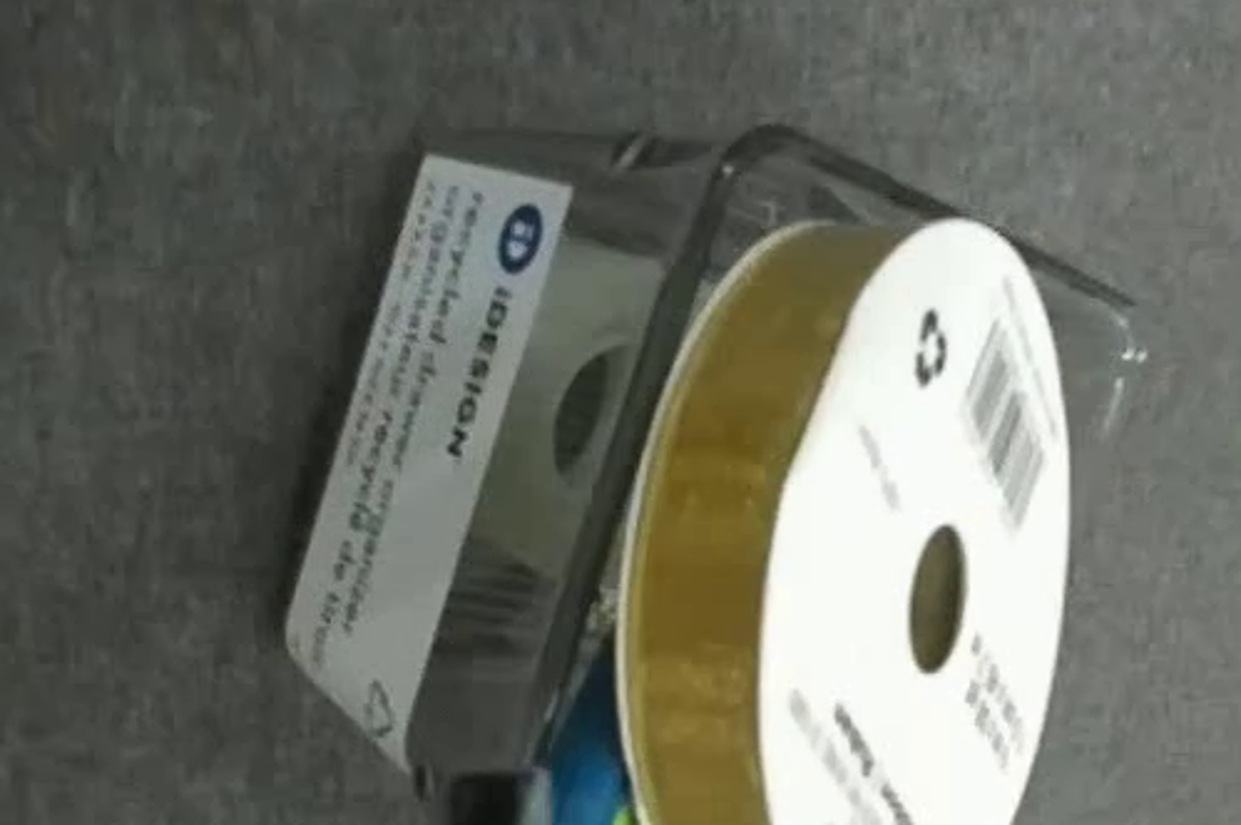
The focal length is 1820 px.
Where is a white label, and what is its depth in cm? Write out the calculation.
Pixel: (483, 217)
Edges: (343, 707), (497, 170)
Apparent span = sqrt((497 - 343)^2 + (707 - 170)^2) = 559 px
Actual span: about 7.8 cm
Depth = focal length * actual span / apparent span = 1820 * 7.8 / 559 = 25.4 cm
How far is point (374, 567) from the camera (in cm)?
25.9
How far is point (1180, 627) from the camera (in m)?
0.478
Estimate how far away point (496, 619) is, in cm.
23.3
